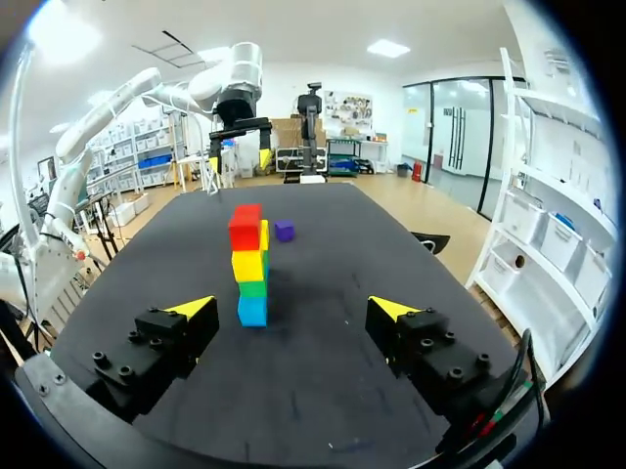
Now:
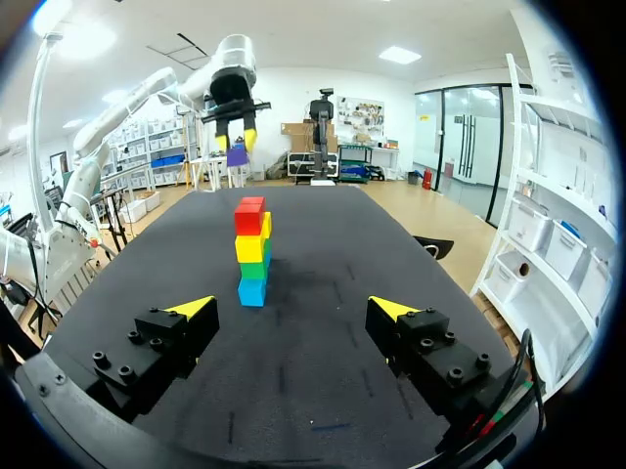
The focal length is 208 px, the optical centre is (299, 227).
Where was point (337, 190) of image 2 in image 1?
[333, 188]
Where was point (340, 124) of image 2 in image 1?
[328, 118]
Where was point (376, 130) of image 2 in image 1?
[364, 123]
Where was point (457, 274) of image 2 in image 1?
[452, 267]
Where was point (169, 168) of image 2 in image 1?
[157, 168]
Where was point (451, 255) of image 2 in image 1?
[446, 248]
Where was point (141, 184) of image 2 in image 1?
[129, 186]
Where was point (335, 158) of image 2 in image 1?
[323, 153]
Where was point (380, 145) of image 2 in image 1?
[368, 138]
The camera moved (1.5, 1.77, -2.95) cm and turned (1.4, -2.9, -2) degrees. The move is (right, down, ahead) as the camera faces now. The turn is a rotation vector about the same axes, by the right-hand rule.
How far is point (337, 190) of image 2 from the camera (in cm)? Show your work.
Same point in image 1: (333, 188)
Lens distortion: small
Without the rotation = (333, 188) rotated by (-1.4, 2.9, 2) degrees = (345, 194)
Disparity in x = 345 - 337 = 8 px, too small to triangulate
Estimated depth ~ 75.9 cm
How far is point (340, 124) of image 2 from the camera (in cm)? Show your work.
Same point in image 1: (328, 118)
Lens distortion: too large to triangulate
Estimated depth ~ 414.1 cm
